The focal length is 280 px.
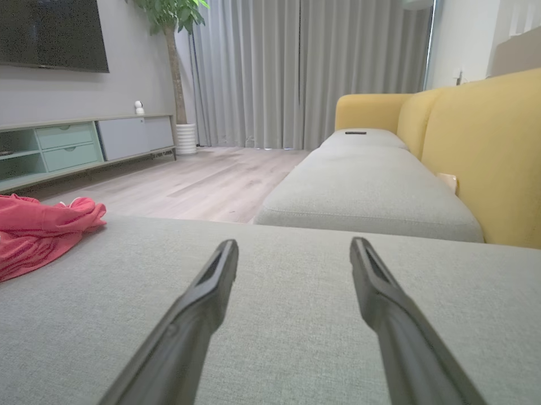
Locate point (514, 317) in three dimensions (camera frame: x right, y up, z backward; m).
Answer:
(0.249, -0.117, -0.251)

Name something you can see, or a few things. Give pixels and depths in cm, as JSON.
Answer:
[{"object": "media cabinet", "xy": [42, 148], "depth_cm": 194.9}, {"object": "garment", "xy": [3, 239], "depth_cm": 36.9}]

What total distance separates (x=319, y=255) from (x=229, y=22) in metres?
4.151

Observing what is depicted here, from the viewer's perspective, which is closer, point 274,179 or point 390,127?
point 274,179

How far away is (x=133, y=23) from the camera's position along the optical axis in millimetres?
3075

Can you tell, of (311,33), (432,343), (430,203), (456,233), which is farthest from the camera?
(311,33)

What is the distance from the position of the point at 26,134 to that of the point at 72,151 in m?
0.290

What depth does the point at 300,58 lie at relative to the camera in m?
3.615

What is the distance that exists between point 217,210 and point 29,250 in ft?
4.280

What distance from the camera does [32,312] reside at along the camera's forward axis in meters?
0.303

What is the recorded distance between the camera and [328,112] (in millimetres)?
3721

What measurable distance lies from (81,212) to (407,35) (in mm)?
3838

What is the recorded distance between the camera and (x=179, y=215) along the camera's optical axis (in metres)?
1.613

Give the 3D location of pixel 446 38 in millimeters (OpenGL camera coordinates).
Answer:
(1566, 1472, -2442)

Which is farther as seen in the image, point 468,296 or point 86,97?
point 86,97

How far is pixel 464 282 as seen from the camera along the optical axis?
1.015ft

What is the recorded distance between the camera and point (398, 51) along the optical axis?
326.8 cm

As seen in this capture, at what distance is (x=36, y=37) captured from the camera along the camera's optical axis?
2.119 meters
